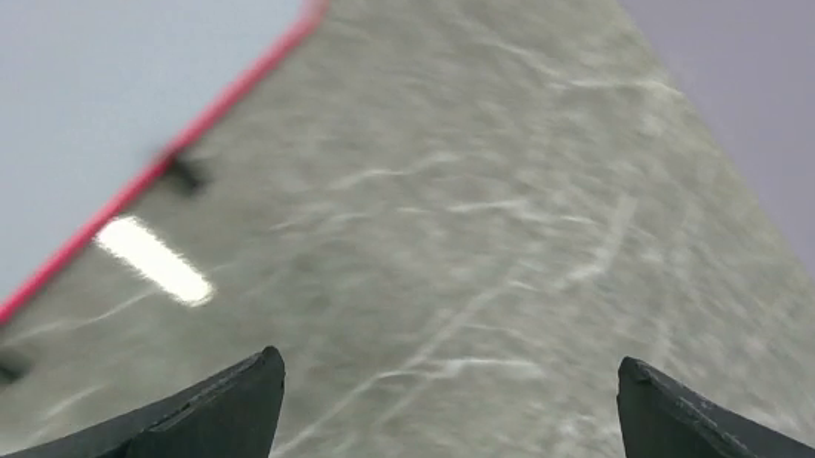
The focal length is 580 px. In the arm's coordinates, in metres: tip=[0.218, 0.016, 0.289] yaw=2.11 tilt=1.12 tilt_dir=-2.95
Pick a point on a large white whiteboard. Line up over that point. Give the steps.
Large white whiteboard: at (129, 39)
Going straight down, the gripper lands at: (219, 368)
Offset right in the picture ≈ -0.071 m
Offset up in the picture ≈ 0.167 m
Picture right, in the arm's axes = (cos(yaw), sin(yaw)) = (cos(2.11), sin(2.11)) = (-0.513, 0.858)
Picture up, in the arm's axes = (-sin(yaw), cos(yaw)) = (-0.858, -0.513)
Move = offset right * picture right + offset up * picture up = -0.071 * (-0.513, 0.858) + 0.167 * (-0.858, -0.513) = (-0.107, -0.147) m
Goal = tip + move = (0.218, 0.016) + (-0.107, -0.147) = (0.111, -0.131) m
Distance to move = sqrt((-0.107)^2 + (-0.147)^2) = 0.182 m
Already lined up (within 0.02 m)? 0.182 >= 0.02, so no
